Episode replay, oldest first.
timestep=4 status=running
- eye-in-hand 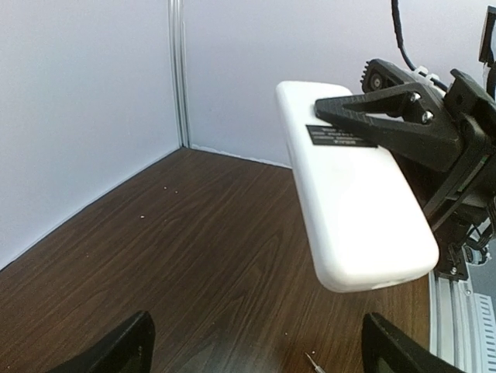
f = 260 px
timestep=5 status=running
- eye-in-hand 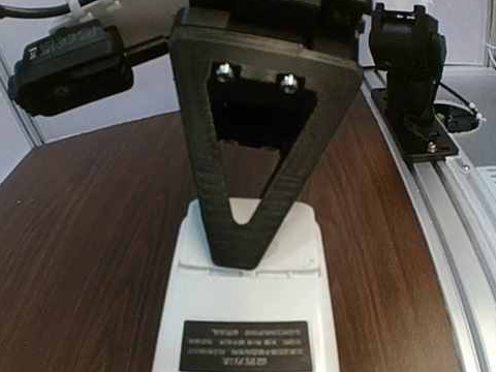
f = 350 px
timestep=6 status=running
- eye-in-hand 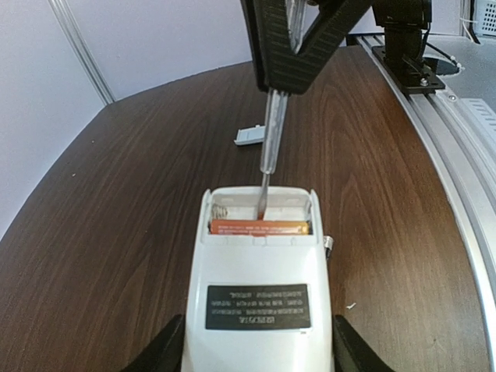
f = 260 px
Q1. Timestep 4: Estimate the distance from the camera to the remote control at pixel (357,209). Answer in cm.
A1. 9.8 centimeters

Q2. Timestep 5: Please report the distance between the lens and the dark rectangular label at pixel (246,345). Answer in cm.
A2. 9.0 centimeters

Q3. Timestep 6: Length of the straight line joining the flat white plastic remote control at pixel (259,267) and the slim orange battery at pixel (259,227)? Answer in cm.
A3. 2.0 centimeters

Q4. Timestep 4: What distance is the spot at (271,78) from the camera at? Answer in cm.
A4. 63.7 centimeters

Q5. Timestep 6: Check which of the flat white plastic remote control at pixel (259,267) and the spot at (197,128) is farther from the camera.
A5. The spot at (197,128)

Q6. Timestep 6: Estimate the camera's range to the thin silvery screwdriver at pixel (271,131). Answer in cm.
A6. 10.6 centimeters

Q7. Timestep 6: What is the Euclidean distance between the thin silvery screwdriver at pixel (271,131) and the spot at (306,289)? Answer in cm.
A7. 6.3 centimeters

